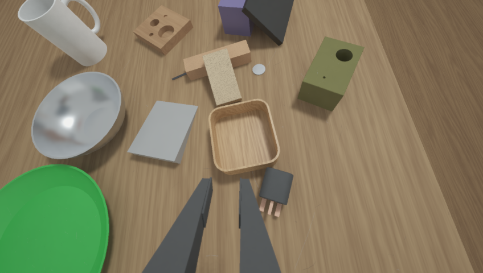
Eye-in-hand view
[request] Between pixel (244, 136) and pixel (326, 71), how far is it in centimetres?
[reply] 15.8
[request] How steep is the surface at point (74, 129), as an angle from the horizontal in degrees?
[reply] 34
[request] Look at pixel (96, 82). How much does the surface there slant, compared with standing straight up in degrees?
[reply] 29
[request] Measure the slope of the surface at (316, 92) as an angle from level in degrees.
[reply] 90
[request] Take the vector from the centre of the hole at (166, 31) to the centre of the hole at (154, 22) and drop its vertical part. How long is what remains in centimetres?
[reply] 4.3
